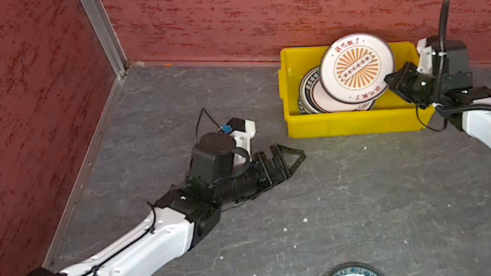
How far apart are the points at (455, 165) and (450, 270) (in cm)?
26.6
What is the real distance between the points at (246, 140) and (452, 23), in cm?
69.9
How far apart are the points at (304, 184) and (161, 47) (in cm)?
59.7
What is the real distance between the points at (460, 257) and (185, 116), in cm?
74.2
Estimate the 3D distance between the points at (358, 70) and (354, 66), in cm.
1.2
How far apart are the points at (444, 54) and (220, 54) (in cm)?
71.6
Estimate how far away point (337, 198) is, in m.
0.977
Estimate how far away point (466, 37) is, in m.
1.212
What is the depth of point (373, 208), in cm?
96.4
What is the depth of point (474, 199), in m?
0.979
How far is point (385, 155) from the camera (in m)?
1.057
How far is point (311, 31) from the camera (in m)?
1.191
